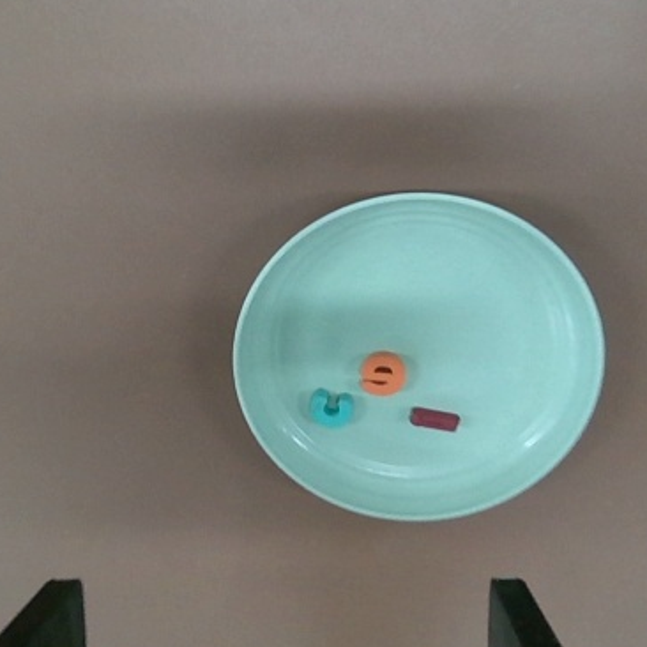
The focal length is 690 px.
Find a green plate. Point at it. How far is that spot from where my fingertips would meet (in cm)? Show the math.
Where the fingertips would meet: pixel (289, 593), depth ≈ 16.4 cm
Green plate: pixel (446, 281), depth ≈ 36.7 cm
Forward = object depth − fingertip depth = 36.7 − 16.4 = 20.3 cm
Right of the fingertips ≈ 7.1 cm
Down from the fingertips ≈ -9.0 cm
Straight-line distance = √(forward² + right² + down²) = √(20.3² + 7.1² + (-9.0)²) = 23.3 cm
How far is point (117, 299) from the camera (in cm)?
38.7
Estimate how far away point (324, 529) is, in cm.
44.8
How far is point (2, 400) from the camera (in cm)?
42.1
